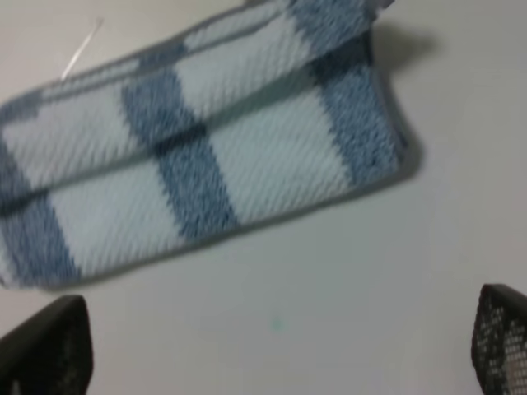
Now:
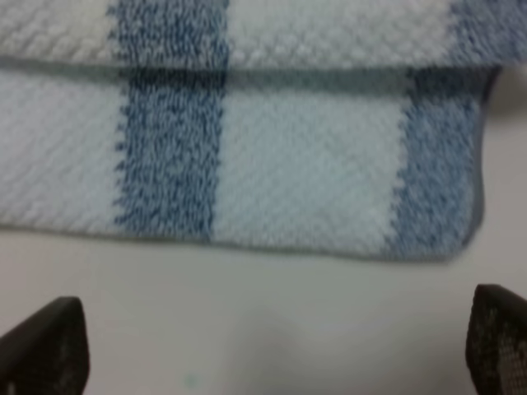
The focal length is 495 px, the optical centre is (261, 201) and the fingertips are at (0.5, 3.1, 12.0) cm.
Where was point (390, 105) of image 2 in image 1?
[308, 95]
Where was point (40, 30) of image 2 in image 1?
[95, 148]
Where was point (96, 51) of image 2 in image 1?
[127, 146]
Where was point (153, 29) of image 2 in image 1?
[148, 121]
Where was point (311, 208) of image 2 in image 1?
[288, 176]
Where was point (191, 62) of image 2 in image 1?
[176, 128]
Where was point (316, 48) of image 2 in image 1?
[234, 87]
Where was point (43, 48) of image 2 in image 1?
[101, 156]
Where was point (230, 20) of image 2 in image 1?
[184, 96]
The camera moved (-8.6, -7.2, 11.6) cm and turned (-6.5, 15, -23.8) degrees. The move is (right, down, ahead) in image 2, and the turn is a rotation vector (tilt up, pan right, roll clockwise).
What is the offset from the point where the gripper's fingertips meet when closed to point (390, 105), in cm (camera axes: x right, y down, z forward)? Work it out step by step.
Same point in image 1: (308, 95)
Lens distortion: small
With the camera's turn undone = (308, 95) rotated by (6.5, -15, 23.8) degrees = (233, 38)
Disparity in x = 233 - 390 = -157 px
Pixels from centre = 233 - 261 = -28 px
Depth = (focal length * move right - pixels from centre * move ahead) / disparity = (495 * (-8.6) - (-28) * 11.6) / (-157) = (-4257 - (-324.8)) / (-157) = -3932.2 / (-157) = 25.0 cm
Right of the camera = (x - centre x) * depth / focal length = (390 - 261) * 25.0 / 495 = 6.5 cm
Down from the camera = (y - centre y) * depth / focal length = (105 - 201) * 25.0 / 495 = -4.8 cm
From the fingertips = (right, down, depth) - fingertips = (6.5, -4.8, 25.0) - (0.5, 3.1, 12.0) = (6.0, -7.9, 13.0) cm
Would closing now pinch that exact spot? no
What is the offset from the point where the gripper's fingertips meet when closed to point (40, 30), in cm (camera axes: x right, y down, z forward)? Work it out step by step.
Same point in image 1: (95, 148)
Lens distortion: small
With the camera's turn undone = (95, 148) rotated by (6.5, -15, 23.8) degrees = (-14, -22)
Disparity in x = -14 - 40 = -54 px
Pixels from centre = -14 - 261 = -275 px
Depth = (focal length * move right - pixels from centre * move ahead) / disparity = (495 * (-8.6) - (-275) * 11.6) / (-54) = (-4257 - (-3190)) / (-54) = -1067 / (-54) = 19.8 cm
Right of the camera = (x - centre x) * depth / focal length = (40 - 261) * 19.8 / 495 = -8.8 cm
Down from the camera = (y - centre y) * depth / focal length = (30 - 201) * 19.8 / 495 = -6.8 cm
From the fingertips = (right, down, depth) - fingertips = (-8.8, -6.8, 19.8) - (0.5, 3.1, 12.0) = (-9.3, -9.9, 7.8) cm
Would closing now pinch that exact spot? no
